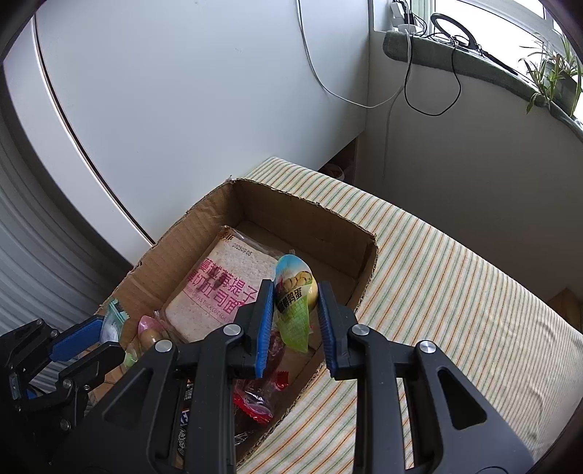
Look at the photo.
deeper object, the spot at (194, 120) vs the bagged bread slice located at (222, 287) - The spot at (194, 120)
